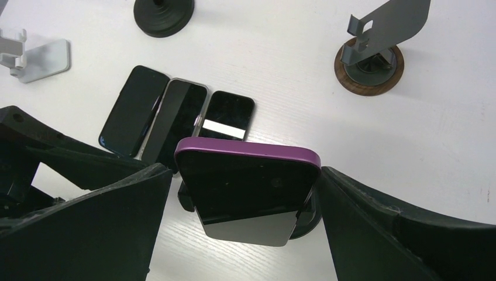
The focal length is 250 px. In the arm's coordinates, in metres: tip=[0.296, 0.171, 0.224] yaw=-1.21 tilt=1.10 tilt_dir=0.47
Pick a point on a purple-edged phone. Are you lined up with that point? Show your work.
Purple-edged phone: pixel (250, 180)
Where the gripper would land if it went straight down: (241, 170)
Offset right in the picture: about 0.007 m
Offset up in the picture: about -0.007 m
Picture right, in the arm's axes = (cos(yaw), sin(yaw)) = (cos(-1.21), sin(-1.21)) = (0.353, -0.936)
Picture up, in the arm's axes = (-sin(yaw), cos(yaw)) = (0.936, 0.353)
Move = offset right * picture right + offset up * picture up = 0.007 * (0.353, -0.936) + (-0.007) * (0.936, 0.353) = (-0.004, -0.009) m
Goal = tip + move = (0.296, 0.171) + (-0.004, -0.009) = (0.292, 0.162) m
Distance to move = sqrt((-0.004)^2 + (-0.009)^2) = 0.010 m
Lined up (within 0.02 m)? 0.010 < 0.02, so yes
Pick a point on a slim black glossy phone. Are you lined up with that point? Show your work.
Slim black glossy phone: pixel (230, 110)
Where the gripper would land if it went straight down: (241, 170)
Offset right in the picture: about -0.065 m
Offset up in the picture: about 0.109 m
Picture right, in the arm's axes = (cos(yaw), sin(yaw)) = (cos(-1.21), sin(-1.21)) = (0.353, -0.936)
Picture up, in the arm's axes = (-sin(yaw), cos(yaw)) = (0.936, 0.353)
Move = offset right * picture right + offset up * picture up = -0.065 * (0.353, -0.936) + 0.109 * (0.936, 0.353) = (0.079, 0.099) m
Goal = tip + move = (0.296, 0.171) + (0.079, 0.099) = (0.375, 0.270) m
Distance to move = sqrt(0.079^2 + 0.099^2) = 0.127 m
Lined up (within 0.02 m)? 0.127 >= 0.02, so no
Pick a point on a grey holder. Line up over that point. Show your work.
Grey holder: pixel (398, 19)
Where the gripper would land if it went straight down: (241, 170)
Offset right in the picture: about 0.142 m
Offset up in the picture: about 0.167 m
Picture right, in the arm's axes = (cos(yaw), sin(yaw)) = (cos(-1.21), sin(-1.21)) = (0.353, -0.936)
Picture up, in the arm's axes = (-sin(yaw), cos(yaw)) = (0.936, 0.353)
Move = offset right * picture right + offset up * picture up = 0.142 * (0.353, -0.936) + 0.167 * (0.936, 0.353) = (0.206, -0.074) m
Goal = tip + move = (0.296, 0.171) + (0.206, -0.074) = (0.502, 0.097) m
Distance to move = sqrt(0.206^2 + (-0.074)^2) = 0.219 m
Already lined up (within 0.02 m)? 0.219 >= 0.02, so no
